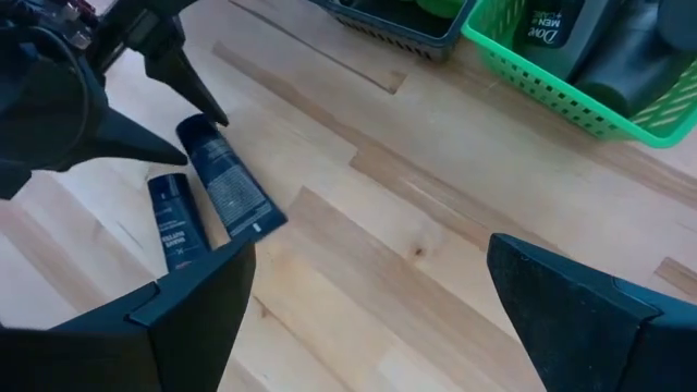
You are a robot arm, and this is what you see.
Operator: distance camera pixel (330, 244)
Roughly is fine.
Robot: 248mm
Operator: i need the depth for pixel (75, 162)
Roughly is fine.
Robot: 210mm
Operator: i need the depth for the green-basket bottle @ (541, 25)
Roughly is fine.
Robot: 179mm
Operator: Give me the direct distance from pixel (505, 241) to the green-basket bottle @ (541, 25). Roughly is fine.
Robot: 139mm
